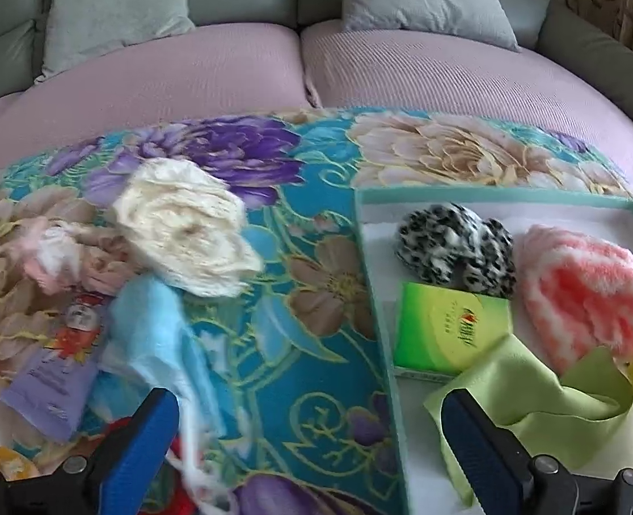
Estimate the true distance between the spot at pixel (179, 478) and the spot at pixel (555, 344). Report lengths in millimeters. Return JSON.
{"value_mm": 209}

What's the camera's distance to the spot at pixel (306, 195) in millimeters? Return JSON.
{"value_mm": 258}

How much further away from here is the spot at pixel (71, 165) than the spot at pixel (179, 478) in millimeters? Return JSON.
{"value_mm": 177}

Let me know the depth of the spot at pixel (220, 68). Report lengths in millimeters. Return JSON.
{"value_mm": 449}

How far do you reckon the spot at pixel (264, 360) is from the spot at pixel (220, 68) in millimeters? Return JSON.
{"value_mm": 446}

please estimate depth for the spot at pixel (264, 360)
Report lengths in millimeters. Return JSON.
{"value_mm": 178}

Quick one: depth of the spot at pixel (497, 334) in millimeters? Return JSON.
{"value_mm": 158}

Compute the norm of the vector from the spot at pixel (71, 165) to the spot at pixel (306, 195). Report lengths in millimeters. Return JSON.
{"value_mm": 263}

